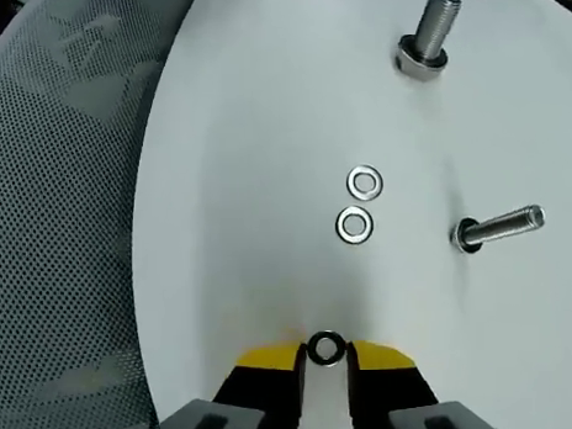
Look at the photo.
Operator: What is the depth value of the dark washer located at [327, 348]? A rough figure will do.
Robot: 12 cm
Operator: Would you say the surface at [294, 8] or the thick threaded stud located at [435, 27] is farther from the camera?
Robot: the surface at [294, 8]
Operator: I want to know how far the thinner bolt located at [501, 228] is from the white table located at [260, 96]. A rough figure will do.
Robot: 15 cm
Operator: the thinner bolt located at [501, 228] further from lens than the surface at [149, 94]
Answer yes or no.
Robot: no
